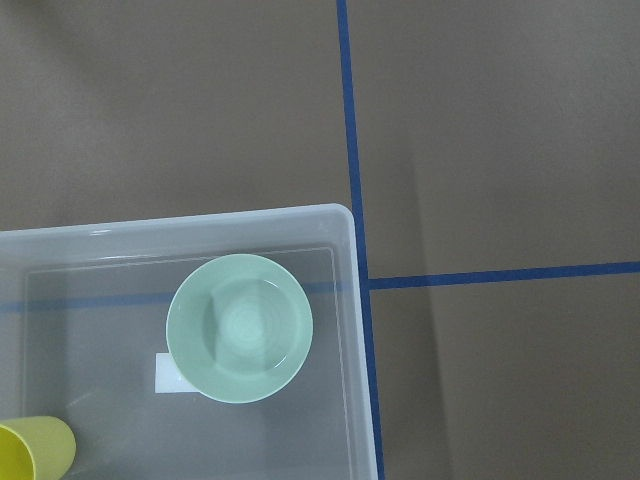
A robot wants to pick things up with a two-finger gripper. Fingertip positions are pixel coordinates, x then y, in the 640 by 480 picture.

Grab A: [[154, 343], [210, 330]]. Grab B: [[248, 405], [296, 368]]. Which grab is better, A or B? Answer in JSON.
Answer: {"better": "A", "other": "finger_hits_object"}

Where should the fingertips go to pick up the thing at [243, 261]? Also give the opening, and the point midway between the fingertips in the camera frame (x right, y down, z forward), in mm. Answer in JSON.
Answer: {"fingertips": [[166, 311], [200, 331]], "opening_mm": 35, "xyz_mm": [-120, 69, 408]}

